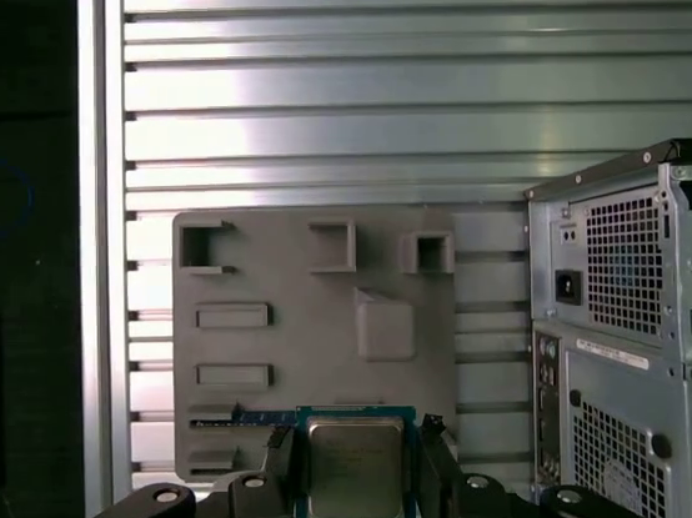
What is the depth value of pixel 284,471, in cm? 12.1 cm
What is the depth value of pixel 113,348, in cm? 38.5 cm
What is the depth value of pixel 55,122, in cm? 121.2 cm
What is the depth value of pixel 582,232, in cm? 33.8 cm
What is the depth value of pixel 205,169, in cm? 39.0 cm
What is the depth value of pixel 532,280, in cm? 38.8 cm
